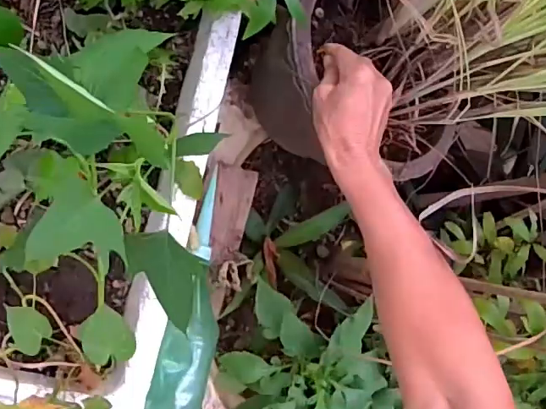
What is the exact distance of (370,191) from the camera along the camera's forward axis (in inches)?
15.54

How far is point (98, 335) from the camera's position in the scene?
14.32 inches

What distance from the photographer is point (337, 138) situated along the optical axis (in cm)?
41.7

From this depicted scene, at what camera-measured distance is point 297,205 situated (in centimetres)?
81.2

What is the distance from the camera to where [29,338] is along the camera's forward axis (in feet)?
1.186

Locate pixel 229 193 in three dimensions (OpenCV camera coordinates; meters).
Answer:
(-0.054, -0.013, 0.647)

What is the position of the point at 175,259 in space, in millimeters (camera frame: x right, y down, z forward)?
(-59, 33, 309)

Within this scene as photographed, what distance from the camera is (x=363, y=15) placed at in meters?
0.628

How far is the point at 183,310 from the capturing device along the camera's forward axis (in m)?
0.324

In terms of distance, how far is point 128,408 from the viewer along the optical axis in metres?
0.452

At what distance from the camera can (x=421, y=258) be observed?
360 mm
